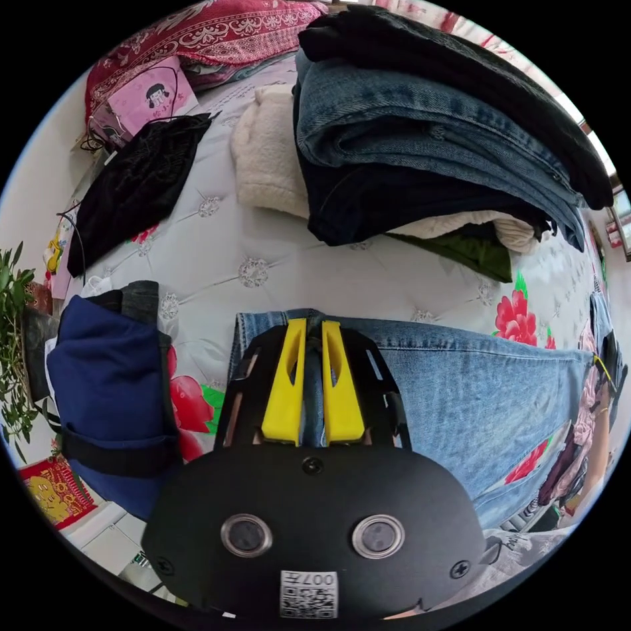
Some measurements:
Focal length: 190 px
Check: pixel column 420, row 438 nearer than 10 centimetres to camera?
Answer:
nope
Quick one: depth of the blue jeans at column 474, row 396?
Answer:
around 21.0 centimetres
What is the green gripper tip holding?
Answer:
The gripper's tips are yellow, not green, and they are at the edge of a pair of blue jeans.
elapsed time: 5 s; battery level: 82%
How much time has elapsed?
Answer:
5 seconds
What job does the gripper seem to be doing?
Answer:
Folding clothes
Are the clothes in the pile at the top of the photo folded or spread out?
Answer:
Folded and stacked
